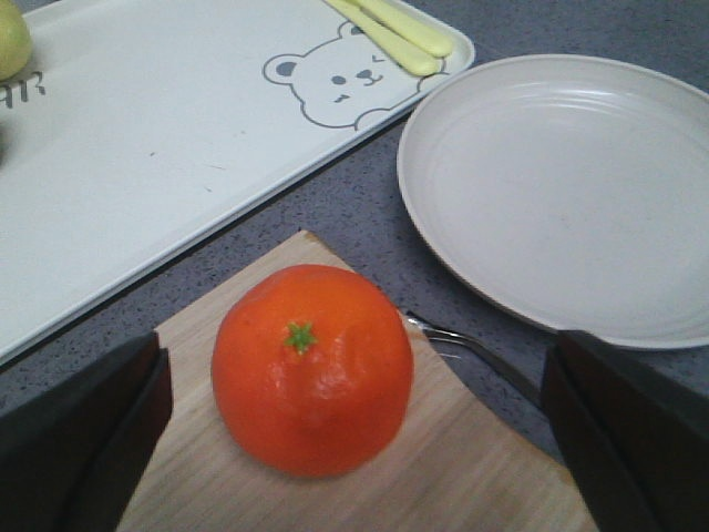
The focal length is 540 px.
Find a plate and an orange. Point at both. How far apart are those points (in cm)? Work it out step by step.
Plate: at (555, 171), depth ≈ 31.2 cm
Orange: at (314, 360), depth ≈ 16.9 cm
Gap across the image ≈ 14.8 cm
Depth gap = 31.2 − 16.9 = 14.3 cm
Straight-line distance = √(gap across the image² + depth gap²) = √(14.8² + 14.3²) = 20.6 cm
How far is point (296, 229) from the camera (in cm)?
28.4
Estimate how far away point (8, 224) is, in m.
0.281
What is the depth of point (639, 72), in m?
0.330
